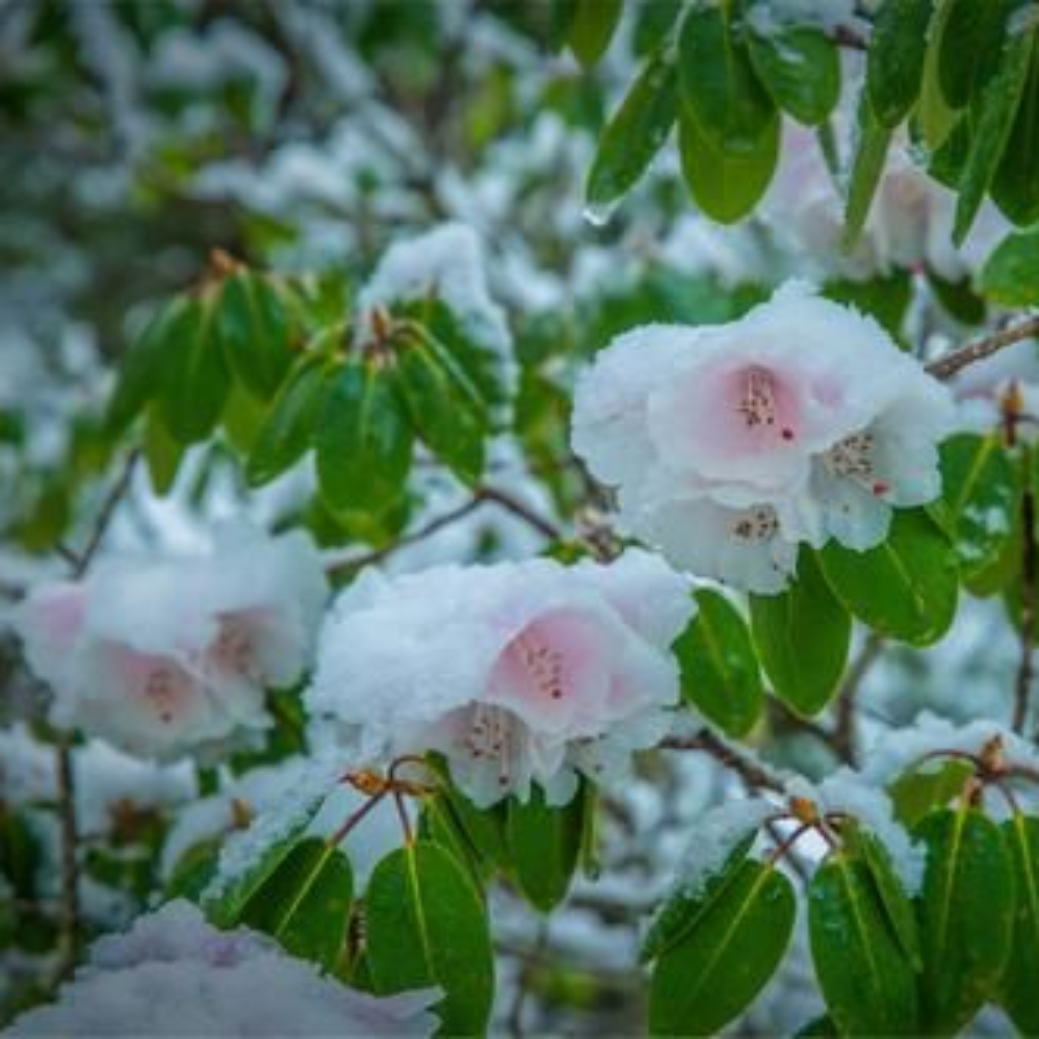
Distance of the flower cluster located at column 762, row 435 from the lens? Approximately 71.7 cm
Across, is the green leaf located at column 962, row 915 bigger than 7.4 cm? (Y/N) N
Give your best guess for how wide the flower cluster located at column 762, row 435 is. Approximately 11.7 cm
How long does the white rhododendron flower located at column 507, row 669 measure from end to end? Approximately 12.0 cm
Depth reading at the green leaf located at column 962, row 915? Approximately 77.0 cm
